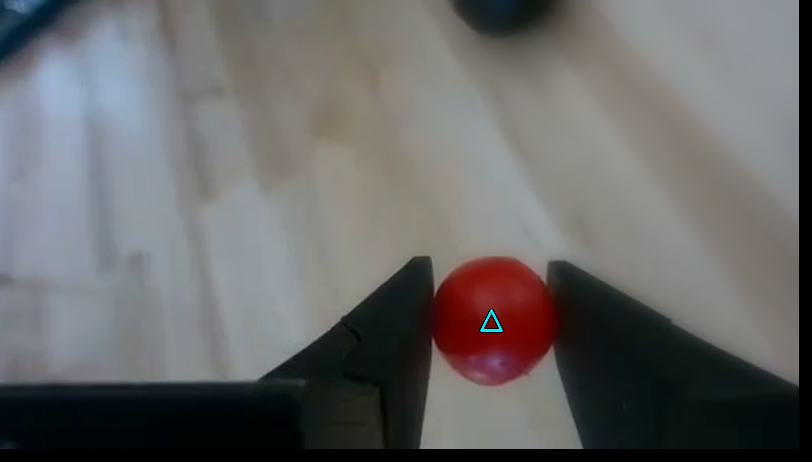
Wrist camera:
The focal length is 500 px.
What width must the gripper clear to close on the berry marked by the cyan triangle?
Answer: about 23mm
